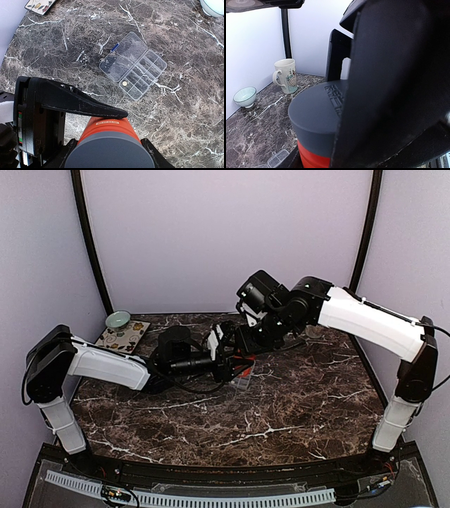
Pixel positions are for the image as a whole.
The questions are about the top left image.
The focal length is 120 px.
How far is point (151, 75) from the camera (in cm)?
30.2
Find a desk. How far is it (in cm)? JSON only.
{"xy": [52, 45], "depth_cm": 36.7}
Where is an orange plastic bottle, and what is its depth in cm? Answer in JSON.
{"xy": [105, 130], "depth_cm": 7.1}
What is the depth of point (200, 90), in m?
0.272
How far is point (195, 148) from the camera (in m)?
0.256
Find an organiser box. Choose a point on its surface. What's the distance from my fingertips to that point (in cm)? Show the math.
Where the fingertips would meet: at (109, 145), depth ≈ 9.4 cm
Organiser box: at (154, 64), depth ≈ 30.1 cm
Forward = object depth - fingertip depth = 30.1 - 9.4 = 20.7 cm
Right of the fingertips ≈ 12.0 cm
Down from the fingertips ≈ -10.3 cm
Distance = √(forward² + right² + down²) = √(20.7² + 12.0² + (-10.3)²) = 26.0 cm
